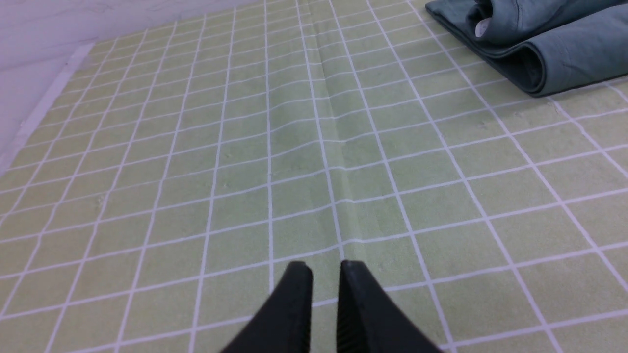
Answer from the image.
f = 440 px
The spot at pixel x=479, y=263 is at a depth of 26 cm.
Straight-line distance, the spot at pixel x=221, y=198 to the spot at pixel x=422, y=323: 18 cm.
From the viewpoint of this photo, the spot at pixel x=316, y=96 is 44 cm away.
